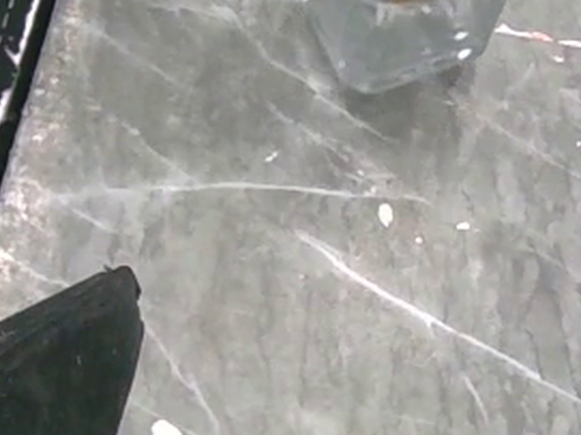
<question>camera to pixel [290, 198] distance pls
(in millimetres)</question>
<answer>342</answer>
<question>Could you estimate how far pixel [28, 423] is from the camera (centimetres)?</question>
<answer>11.9</answer>
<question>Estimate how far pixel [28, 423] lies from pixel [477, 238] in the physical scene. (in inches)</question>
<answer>9.5</answer>
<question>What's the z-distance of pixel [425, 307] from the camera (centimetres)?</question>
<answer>33.1</answer>
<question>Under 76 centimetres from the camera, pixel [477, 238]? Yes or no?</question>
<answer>Yes.</answer>
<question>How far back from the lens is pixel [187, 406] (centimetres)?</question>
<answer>32.0</answer>
